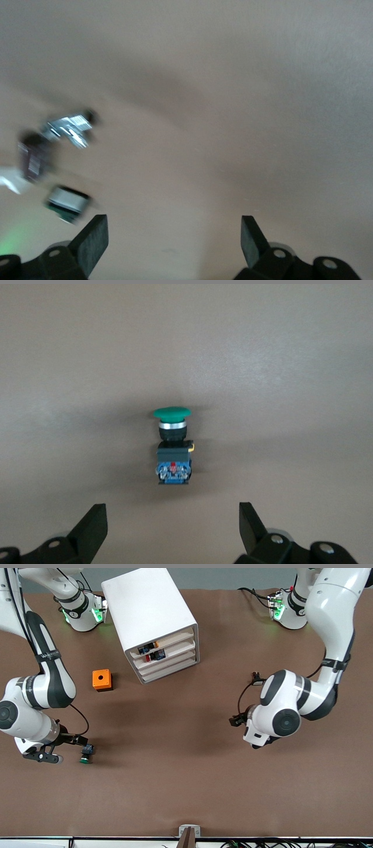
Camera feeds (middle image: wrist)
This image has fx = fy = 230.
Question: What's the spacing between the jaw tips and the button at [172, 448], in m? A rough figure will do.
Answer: The gap from the gripper tips to the button at [172, 448] is around 0.07 metres.

